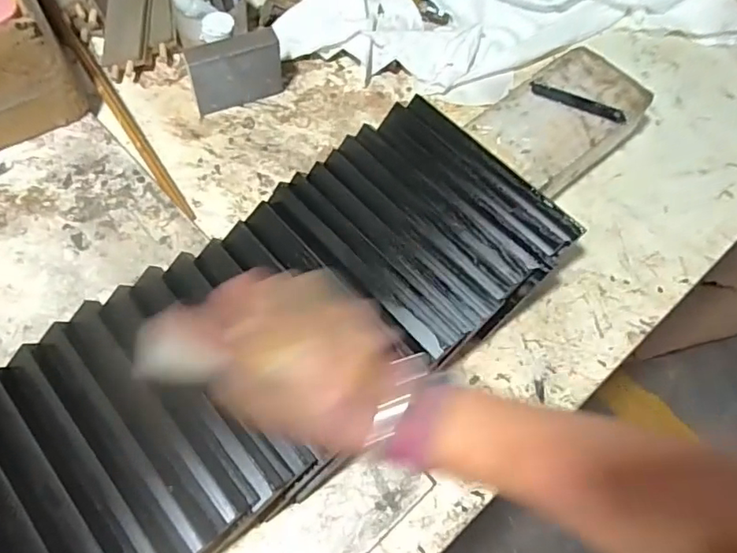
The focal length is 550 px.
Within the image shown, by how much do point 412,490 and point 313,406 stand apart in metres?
0.197

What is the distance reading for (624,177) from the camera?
2.099ft

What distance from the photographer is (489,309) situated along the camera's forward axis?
461mm

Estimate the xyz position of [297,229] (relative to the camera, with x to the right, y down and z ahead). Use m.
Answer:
(-0.065, -0.040, 0.481)

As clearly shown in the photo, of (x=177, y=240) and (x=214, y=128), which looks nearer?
(x=177, y=240)

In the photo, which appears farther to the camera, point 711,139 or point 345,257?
point 711,139

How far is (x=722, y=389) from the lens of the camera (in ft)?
4.935

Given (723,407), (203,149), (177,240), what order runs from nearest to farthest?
(177,240) < (203,149) < (723,407)

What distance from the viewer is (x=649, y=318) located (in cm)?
55.2

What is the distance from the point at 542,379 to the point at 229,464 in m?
0.295

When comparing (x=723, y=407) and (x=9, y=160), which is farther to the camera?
(x=723, y=407)

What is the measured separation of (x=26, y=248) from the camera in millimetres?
501

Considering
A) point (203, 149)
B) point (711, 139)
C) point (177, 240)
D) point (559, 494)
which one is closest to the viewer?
point (559, 494)

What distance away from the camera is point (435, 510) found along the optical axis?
17.54 inches

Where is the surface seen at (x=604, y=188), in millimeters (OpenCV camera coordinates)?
(251, -92, 630)

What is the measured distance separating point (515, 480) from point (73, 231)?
459mm

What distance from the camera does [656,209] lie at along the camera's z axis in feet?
2.052

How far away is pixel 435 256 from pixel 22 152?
1.452 feet

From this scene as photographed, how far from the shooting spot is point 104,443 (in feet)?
1.232

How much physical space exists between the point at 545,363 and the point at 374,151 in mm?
255

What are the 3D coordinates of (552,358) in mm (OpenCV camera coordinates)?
(168, 78, 525)

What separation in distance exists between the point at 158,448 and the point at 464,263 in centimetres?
28.7

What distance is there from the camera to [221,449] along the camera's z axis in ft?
1.250
